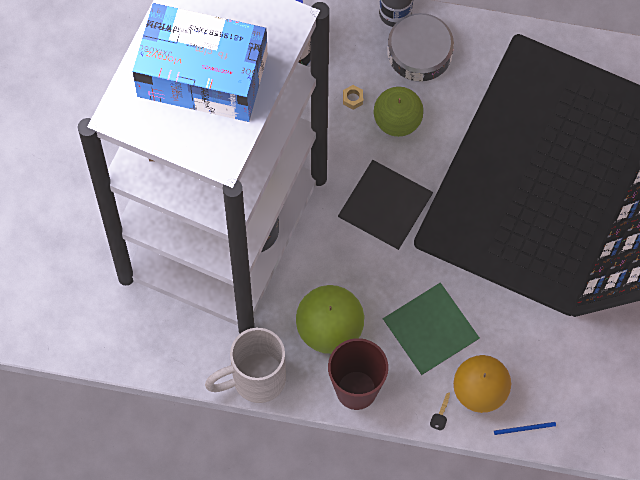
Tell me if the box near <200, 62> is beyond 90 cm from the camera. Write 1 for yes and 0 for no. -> 1
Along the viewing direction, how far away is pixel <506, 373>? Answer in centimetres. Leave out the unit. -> 257
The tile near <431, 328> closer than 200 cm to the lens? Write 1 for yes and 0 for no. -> 0
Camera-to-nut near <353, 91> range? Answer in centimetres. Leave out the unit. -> 275
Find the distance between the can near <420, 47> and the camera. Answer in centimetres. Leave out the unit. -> 274
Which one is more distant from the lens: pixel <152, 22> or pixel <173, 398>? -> pixel <173, 398>
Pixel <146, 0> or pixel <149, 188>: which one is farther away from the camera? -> pixel <146, 0>
